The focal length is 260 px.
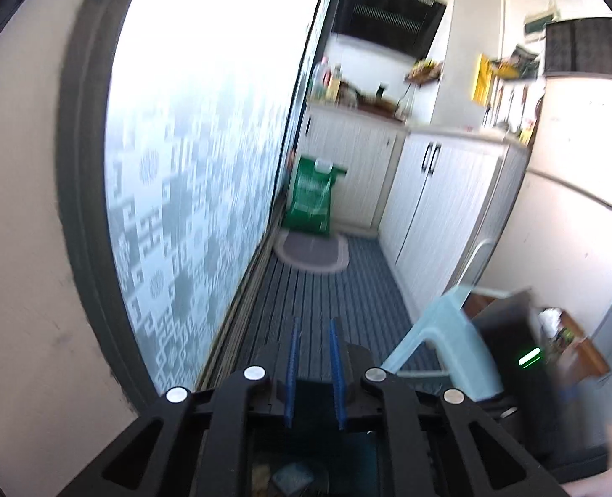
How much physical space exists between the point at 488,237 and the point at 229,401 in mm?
779

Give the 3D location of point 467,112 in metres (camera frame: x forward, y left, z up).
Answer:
(1.172, -0.959, 0.836)

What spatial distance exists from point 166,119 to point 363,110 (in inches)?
52.73

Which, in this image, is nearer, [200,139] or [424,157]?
[200,139]

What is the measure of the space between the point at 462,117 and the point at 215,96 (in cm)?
152.4

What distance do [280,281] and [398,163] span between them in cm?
95.9

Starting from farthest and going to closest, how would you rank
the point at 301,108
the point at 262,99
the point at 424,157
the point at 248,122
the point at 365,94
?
1. the point at 365,94
2. the point at 301,108
3. the point at 424,157
4. the point at 262,99
5. the point at 248,122

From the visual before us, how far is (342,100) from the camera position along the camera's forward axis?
138.7 centimetres

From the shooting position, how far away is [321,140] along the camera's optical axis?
1.347 m

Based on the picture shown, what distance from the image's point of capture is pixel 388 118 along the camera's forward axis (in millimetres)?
1269

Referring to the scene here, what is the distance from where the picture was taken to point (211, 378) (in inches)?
17.94

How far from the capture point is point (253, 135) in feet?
1.596

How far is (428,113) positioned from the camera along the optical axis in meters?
1.281

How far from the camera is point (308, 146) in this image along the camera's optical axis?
1366 mm

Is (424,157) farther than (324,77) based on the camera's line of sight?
No

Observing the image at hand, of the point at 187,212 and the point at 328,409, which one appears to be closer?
the point at 187,212

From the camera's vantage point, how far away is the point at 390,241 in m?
1.305

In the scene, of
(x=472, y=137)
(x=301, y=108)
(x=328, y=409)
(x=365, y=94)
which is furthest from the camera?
(x=365, y=94)

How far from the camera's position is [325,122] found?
4.276ft

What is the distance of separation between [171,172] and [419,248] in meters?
0.950

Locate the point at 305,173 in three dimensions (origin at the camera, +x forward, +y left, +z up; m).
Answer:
(1.384, 0.004, 0.411)

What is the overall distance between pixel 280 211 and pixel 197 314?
42.91 inches

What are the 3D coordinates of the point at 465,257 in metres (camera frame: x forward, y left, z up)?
(0.657, -0.470, -0.023)
